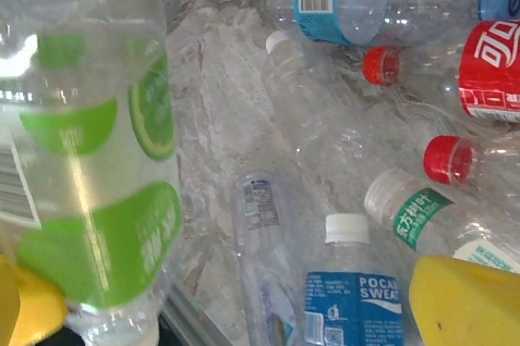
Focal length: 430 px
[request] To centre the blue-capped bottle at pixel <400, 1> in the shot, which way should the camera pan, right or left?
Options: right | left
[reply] right
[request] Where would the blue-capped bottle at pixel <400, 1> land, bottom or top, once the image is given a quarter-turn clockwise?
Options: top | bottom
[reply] bottom
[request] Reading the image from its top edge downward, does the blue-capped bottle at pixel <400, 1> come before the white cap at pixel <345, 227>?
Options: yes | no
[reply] yes
